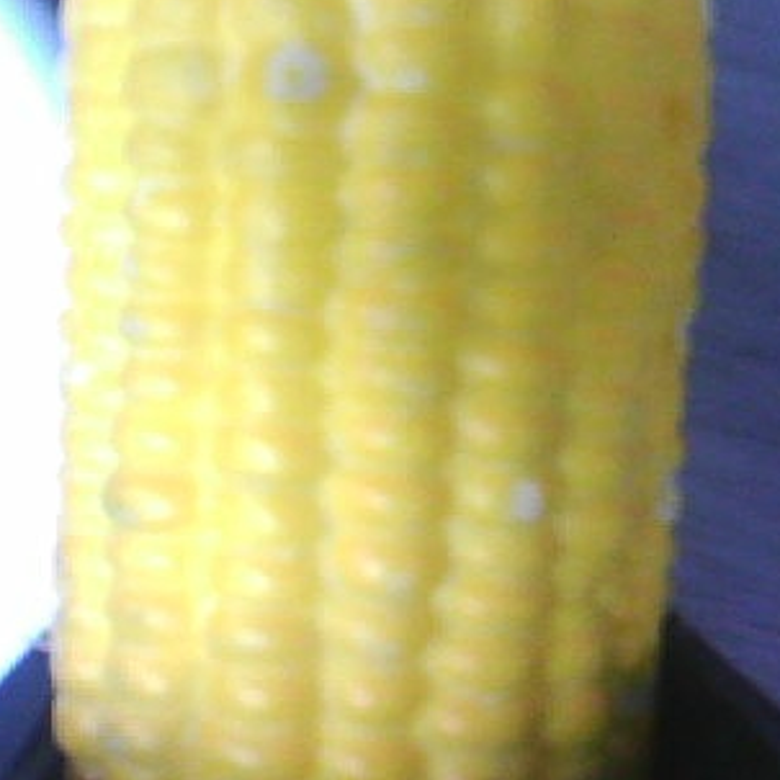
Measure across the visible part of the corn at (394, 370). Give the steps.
Actual size ≈ 4.1 cm
Endpoints: (70, 365), (680, 375)
Size in the image = √((680 - 70)² + (375 - 365)²) = 610 px
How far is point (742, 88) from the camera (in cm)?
21.4
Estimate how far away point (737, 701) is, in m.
0.086
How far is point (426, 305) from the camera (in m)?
0.076
